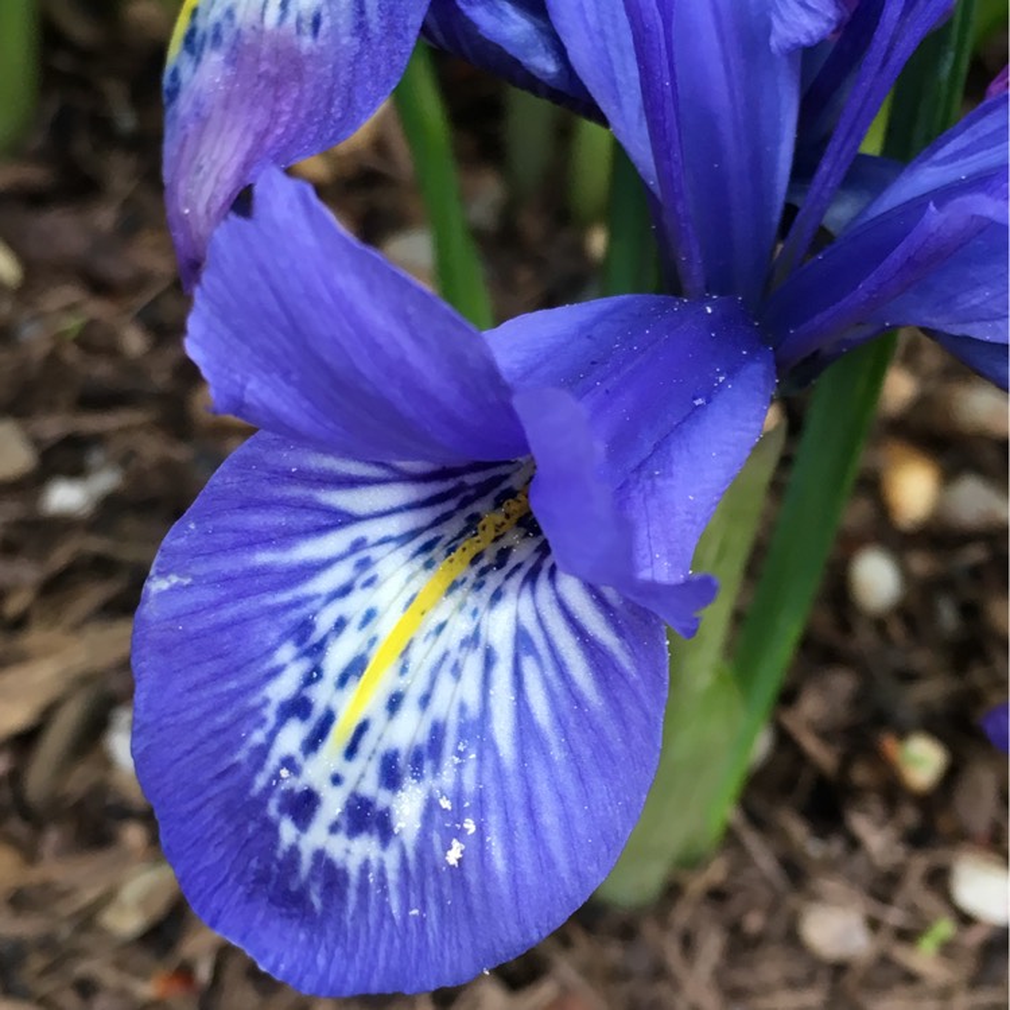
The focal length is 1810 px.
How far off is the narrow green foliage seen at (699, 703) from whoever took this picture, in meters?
0.119 m
